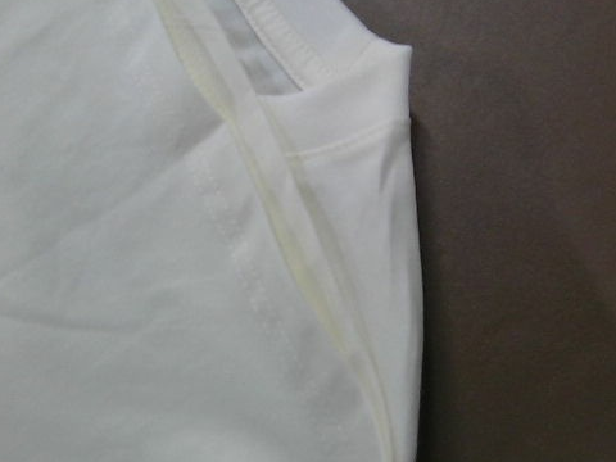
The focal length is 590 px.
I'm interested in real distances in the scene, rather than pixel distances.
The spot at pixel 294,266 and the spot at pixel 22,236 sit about 100 mm from each other.
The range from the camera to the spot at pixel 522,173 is 187 mm.
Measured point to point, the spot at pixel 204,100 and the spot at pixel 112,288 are 72 mm apart.
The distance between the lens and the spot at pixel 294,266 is 196 mm.
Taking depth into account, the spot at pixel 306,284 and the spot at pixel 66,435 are 98 mm apart.
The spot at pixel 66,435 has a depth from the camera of 208 mm.
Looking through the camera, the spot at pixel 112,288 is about 209 mm away.
